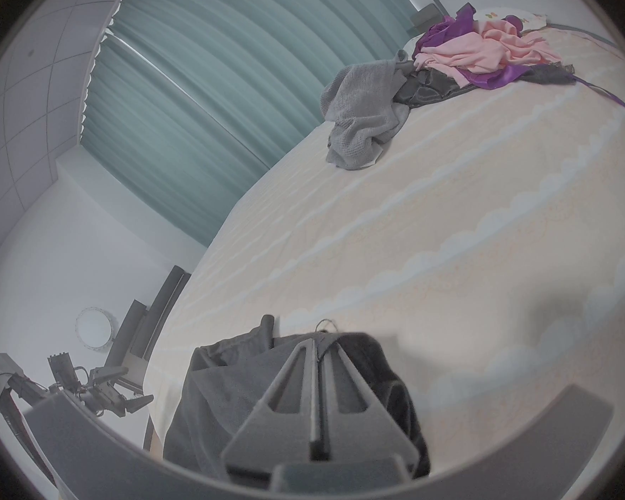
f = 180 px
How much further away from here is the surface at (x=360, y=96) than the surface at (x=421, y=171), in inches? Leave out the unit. 2.6
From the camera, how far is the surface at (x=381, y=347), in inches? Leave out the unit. 3.9
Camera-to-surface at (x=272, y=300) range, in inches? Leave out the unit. 8.2
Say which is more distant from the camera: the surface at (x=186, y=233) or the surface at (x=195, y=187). surface at (x=186, y=233)
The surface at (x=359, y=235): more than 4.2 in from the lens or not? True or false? True.
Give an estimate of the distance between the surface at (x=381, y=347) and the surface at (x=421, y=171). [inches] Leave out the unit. 6.5
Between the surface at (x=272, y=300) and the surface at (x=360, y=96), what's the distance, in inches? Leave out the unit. 12.5
